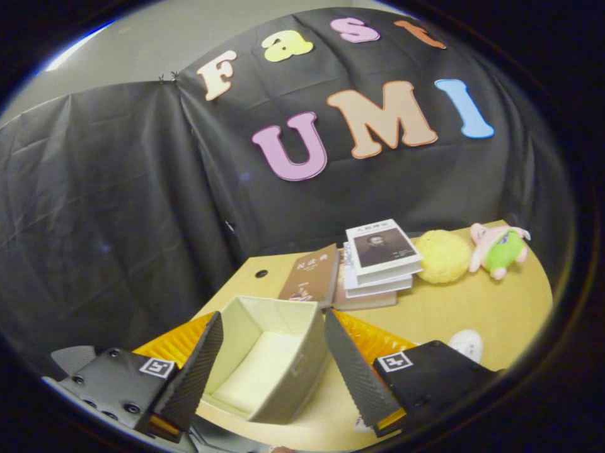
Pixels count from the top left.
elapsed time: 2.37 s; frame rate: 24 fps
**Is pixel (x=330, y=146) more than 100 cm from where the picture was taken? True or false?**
False

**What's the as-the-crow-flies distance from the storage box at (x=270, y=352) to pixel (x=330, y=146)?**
Around 84.0 cm.

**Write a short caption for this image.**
Gripper facing a cluttered tabletop

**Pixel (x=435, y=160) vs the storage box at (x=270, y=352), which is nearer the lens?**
The storage box at (x=270, y=352), I think.

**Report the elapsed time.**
2.37 s

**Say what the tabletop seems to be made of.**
Light-coloured wood

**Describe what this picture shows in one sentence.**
A fisheye view shows a gripper's two jaws in front of an open bin on a wooden table with books and plush toys, against a black cloth backdrop with colourful letters.

